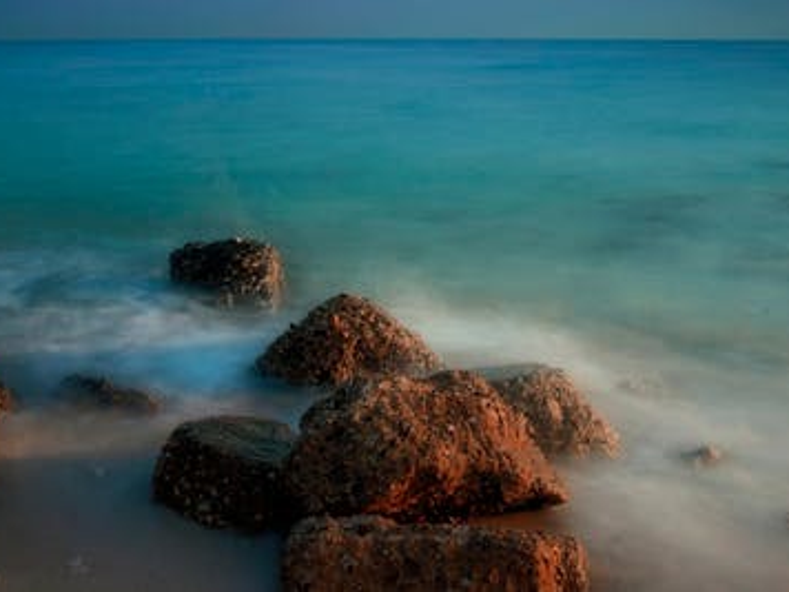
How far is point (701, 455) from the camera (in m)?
4.988
